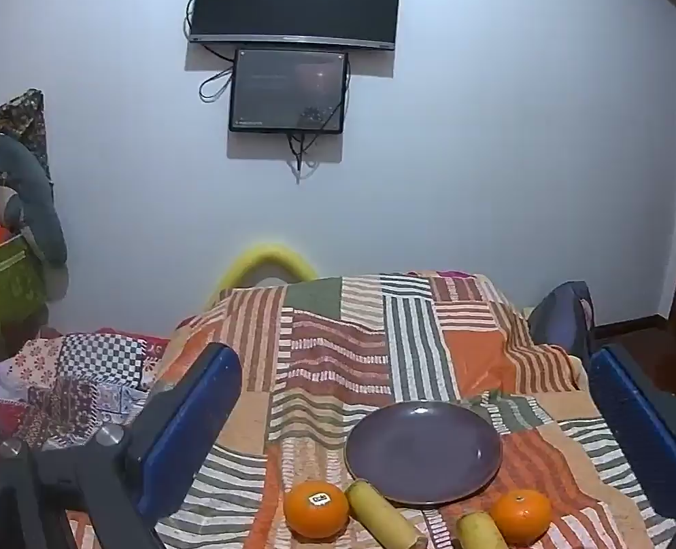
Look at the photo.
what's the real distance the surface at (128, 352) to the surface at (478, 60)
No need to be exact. 5 feet
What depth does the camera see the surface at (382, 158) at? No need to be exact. 5 feet
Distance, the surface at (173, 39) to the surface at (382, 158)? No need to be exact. 3 feet
